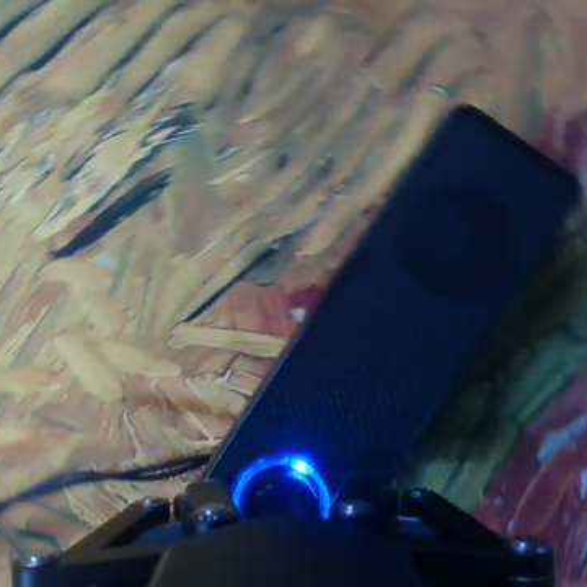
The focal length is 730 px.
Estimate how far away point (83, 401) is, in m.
0.321
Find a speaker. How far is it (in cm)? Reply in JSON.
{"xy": [457, 243], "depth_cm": 26.3}
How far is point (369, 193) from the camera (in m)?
0.323
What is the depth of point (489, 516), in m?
0.318
